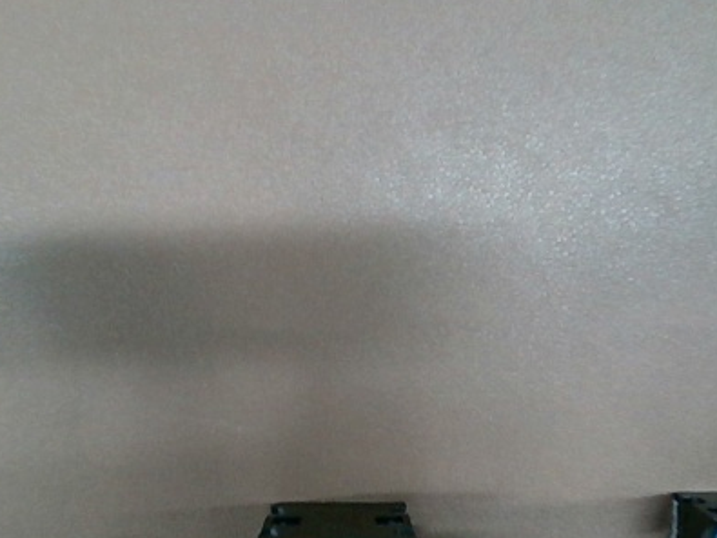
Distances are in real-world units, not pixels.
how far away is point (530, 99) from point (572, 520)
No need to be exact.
94 mm.

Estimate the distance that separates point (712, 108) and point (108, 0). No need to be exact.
129 mm.

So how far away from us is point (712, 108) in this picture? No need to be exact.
150 mm.

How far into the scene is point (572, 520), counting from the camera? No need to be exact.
155 mm.

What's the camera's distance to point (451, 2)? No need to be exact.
150 mm.

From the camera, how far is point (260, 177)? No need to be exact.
153 mm.

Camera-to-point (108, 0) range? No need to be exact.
152 mm.

